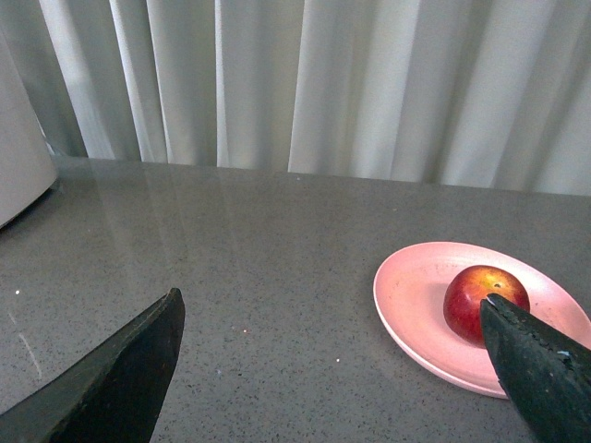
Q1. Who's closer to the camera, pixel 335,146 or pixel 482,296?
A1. Pixel 482,296

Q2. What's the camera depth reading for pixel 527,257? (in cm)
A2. 51.9 centimeters

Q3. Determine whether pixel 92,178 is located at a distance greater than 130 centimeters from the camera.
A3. No

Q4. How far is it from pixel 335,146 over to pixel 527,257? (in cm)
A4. 38.1 centimeters

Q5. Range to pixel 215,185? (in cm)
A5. 72.5 centimeters

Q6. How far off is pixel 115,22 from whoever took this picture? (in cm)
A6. 63.0 centimeters

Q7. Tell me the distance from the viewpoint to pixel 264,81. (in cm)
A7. 66.6 centimeters

